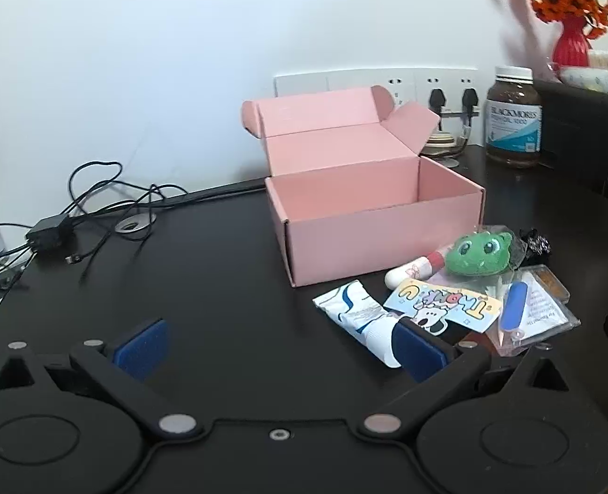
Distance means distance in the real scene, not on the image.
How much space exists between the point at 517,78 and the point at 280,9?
0.40 m

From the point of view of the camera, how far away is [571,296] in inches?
8.54

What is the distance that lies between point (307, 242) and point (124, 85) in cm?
41.6

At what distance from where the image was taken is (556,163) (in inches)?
19.06

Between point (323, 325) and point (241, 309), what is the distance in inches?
2.58

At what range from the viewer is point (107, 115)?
45.7 cm

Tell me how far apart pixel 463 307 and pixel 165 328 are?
0.537 ft

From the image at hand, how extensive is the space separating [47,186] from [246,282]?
1.443 ft

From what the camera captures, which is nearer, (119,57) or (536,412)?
(536,412)

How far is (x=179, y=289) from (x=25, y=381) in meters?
0.22

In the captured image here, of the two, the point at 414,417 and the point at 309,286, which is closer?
the point at 414,417

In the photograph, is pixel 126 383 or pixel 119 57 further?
pixel 119 57

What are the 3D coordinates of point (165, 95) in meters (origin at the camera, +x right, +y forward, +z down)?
(-0.212, 0.474, -0.234)

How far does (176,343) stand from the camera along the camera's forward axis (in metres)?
0.23

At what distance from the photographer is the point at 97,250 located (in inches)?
14.80

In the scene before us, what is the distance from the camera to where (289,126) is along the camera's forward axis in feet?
1.40

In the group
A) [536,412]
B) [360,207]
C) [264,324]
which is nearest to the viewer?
[536,412]

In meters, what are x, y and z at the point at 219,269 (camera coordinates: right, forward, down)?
(-0.077, 0.314, 0.021)

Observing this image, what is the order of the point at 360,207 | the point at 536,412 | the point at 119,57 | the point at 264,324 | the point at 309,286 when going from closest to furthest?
the point at 536,412, the point at 264,324, the point at 309,286, the point at 360,207, the point at 119,57

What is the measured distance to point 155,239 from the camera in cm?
39.1

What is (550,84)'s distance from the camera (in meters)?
0.45

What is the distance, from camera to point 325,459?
52 millimetres

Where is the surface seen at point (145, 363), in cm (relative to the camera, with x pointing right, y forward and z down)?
(-5.5, 10.8, 4.1)
